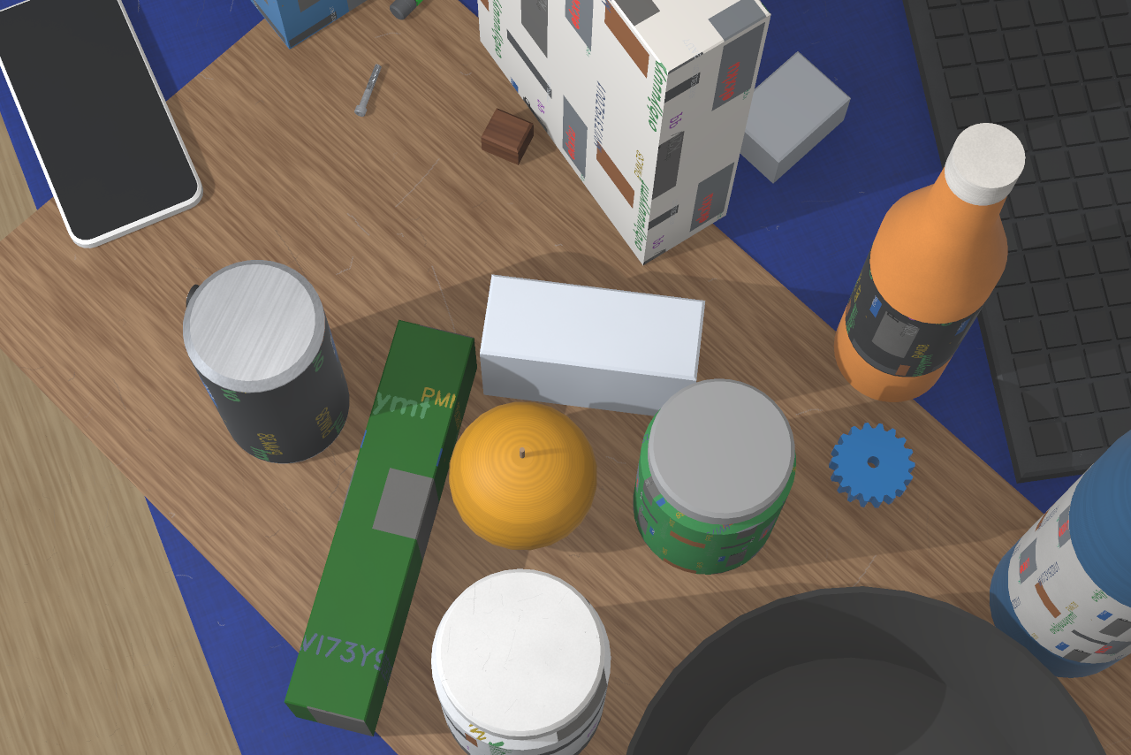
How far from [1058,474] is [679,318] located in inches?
8.51

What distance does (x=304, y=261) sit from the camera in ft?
3.25

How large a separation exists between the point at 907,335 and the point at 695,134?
5.50 inches

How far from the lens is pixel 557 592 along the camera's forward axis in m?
0.81

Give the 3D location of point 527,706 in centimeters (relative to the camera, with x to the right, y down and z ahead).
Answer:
(-1.6, 14.3, 79.3)

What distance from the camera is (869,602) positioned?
0.89 meters

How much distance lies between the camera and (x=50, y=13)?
102.9 cm

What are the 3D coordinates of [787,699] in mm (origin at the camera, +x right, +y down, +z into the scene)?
(110, 160, 909)

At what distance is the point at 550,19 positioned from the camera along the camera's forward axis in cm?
89.6

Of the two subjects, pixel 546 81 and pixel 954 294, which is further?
pixel 546 81

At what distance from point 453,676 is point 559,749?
0.07 meters

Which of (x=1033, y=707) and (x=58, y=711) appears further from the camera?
(x=58, y=711)

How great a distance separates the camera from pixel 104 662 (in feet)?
5.74

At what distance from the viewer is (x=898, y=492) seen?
0.94m

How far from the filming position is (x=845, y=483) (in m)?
0.94

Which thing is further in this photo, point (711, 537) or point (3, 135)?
point (3, 135)

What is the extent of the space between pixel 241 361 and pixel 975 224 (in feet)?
1.10
